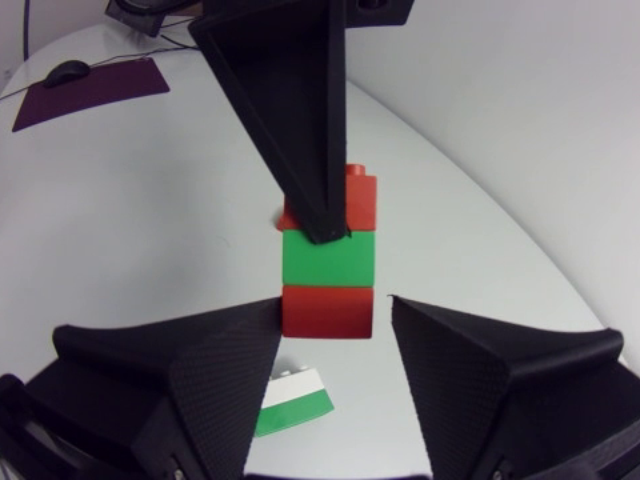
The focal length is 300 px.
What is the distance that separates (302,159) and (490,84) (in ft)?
2.089

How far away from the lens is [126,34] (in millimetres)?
710

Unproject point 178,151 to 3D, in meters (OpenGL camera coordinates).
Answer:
(-0.208, 0.125, -0.394)

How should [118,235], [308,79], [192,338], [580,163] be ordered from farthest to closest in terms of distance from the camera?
1. [580,163]
2. [118,235]
3. [308,79]
4. [192,338]

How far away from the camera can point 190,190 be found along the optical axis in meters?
0.355

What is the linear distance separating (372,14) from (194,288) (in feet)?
0.876

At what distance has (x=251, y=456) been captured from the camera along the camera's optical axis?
0.624ft

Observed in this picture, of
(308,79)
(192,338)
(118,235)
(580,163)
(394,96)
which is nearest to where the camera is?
(192,338)

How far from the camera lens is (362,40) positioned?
732 mm

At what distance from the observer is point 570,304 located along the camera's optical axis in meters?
0.434

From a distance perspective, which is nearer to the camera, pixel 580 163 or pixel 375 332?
pixel 375 332

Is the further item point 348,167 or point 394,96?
point 394,96

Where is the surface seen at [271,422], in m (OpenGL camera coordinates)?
(-0.037, -0.131, -0.189)

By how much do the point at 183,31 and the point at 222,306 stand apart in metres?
1.039

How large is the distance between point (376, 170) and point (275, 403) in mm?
416

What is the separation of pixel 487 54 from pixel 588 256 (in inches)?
19.26

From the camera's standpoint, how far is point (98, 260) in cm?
25.2

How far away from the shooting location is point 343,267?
0.102 metres

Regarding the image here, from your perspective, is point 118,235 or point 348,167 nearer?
point 348,167

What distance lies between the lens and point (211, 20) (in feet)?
0.230

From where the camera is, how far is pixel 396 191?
48.4 cm

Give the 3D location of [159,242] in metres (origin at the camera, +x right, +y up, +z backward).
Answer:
(-0.172, -0.004, -0.294)

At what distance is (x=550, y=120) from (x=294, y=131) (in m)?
0.612
